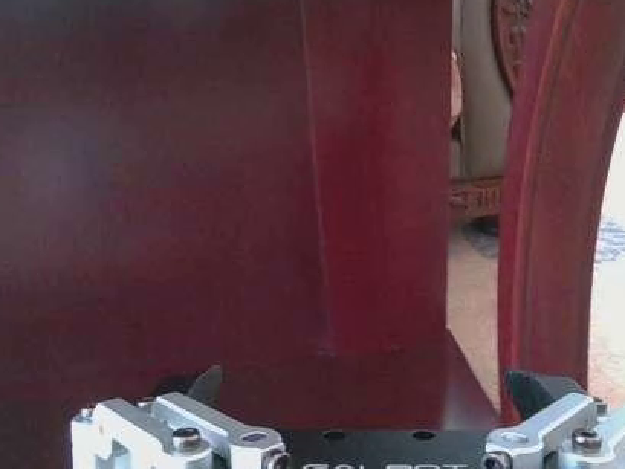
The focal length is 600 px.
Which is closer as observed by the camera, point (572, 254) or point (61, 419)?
point (572, 254)

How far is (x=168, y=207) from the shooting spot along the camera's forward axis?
77.5 centimetres

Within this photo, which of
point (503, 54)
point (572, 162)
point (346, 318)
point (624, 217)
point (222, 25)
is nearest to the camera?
point (572, 162)

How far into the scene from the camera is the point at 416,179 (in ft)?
2.593

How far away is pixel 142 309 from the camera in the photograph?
32.50 inches

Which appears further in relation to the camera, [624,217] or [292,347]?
[624,217]

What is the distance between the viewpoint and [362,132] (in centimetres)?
75.9

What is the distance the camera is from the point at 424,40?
71.8cm

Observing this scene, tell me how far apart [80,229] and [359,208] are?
362 mm

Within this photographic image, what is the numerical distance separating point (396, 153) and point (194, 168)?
0.258 meters

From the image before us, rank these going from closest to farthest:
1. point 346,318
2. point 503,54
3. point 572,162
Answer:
point 572,162
point 346,318
point 503,54

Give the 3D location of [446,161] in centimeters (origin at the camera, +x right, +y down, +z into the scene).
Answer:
(17.8, -9.7, 78.4)

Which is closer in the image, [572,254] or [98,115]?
[572,254]

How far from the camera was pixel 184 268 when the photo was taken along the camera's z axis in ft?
2.657

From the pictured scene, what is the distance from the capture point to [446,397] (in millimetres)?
789

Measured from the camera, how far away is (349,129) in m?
0.756

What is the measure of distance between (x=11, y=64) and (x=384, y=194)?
0.472m

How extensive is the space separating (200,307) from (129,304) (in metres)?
0.096

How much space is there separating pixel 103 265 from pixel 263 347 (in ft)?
0.820

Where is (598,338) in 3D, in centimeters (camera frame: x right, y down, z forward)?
(47.9, 17.4, 97.7)

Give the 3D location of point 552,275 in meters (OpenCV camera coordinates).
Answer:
(0.186, 0.032, 0.455)

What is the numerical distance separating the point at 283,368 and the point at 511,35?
0.736 meters

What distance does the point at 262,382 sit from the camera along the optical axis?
852 millimetres
